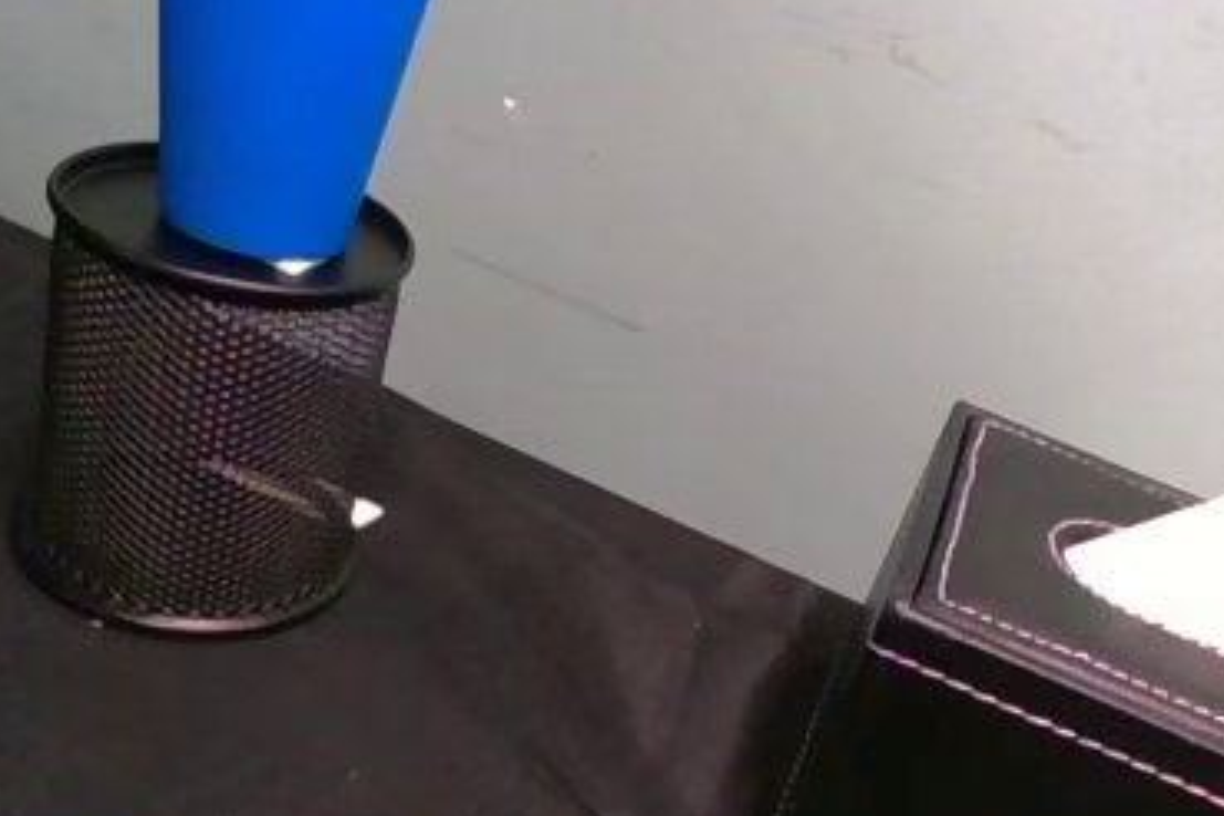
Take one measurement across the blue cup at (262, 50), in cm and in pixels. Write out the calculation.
True span ≈ 5.0 cm
Endpoints: (161, 20), (396, 91)
Span in pixels = √((396 - 161)² + (91 - 20)²) = 245 px
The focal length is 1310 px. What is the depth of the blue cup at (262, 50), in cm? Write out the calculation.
Depth = focal length · true span / span in pixels = 1310 · 5.0 / 245 = 26.7 cm
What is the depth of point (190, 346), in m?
0.283
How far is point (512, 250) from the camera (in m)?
0.728
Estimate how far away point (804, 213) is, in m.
0.663
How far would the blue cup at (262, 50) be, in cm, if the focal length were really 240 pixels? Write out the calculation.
Depth = focal length · true span / span in pixels = 240 · 5.0 / 245 = 4.9 cm
